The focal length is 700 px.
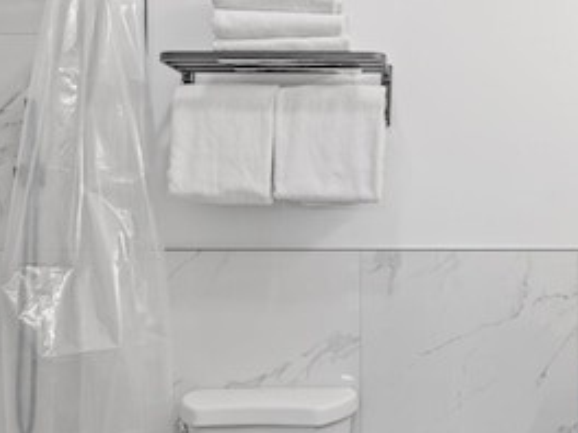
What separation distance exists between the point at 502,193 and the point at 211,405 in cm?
88

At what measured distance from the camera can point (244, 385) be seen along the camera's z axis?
1789 millimetres

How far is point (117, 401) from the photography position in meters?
1.46

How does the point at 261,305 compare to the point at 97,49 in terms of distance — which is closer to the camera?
the point at 97,49

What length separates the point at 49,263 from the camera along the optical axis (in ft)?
4.54

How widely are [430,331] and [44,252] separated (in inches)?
35.8

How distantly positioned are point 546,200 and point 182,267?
3.11 feet

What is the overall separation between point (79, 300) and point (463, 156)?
960 mm

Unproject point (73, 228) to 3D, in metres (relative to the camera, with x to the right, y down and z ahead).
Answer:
(-0.40, 0.03, 1.41)

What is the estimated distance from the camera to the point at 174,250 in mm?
1854

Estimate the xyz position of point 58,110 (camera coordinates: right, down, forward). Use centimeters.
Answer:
(-43, -20, 141)

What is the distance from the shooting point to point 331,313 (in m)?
1.77

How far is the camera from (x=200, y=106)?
170 cm

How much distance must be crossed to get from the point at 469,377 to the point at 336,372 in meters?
0.34

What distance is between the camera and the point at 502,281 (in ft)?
5.62

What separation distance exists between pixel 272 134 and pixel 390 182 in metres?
0.33

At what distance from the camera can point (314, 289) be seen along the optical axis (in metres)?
1.79

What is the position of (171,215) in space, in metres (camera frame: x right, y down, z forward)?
(-0.29, 0.00, 1.87)

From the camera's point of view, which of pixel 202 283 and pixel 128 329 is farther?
pixel 202 283

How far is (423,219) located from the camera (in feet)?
5.76
